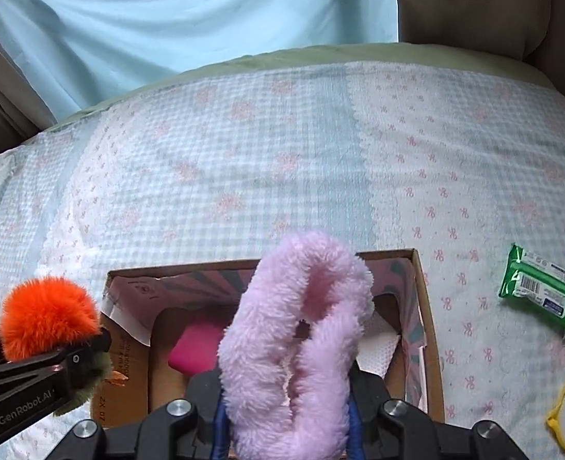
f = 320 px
Input: The blue checked quilt @ (x=232, y=173) from the green tissue pack @ (x=542, y=287), distance? [centimetres] Just the number.
Output: 44.6
Input: From this vantage point, how far off is the pom-pom @ (x=46, y=310)? [centimetres] Just the number.
Output: 14.5
Input: Any idea how far the surface at (x=446, y=73) is from the pom-pom @ (x=46, y=310)? [centimetres] Just the number.
Output: 68.9
Input: Is the blue checked quilt @ (x=232, y=173) or the green tissue pack @ (x=542, y=287) the nearer one?
Output: green tissue pack
Input: From where this photo was taken, how far away is the surface at (x=176, y=117)? [centimetres] Just the number.
Output: 58.8
Input: camera distance: the surface at (x=509, y=354) less than the surface at (x=337, y=67)?
Output: yes
Input: Compute the depth of the surface at (x=40, y=113) in camera coordinates. [centimetres] Just the number.
Output: 81.8
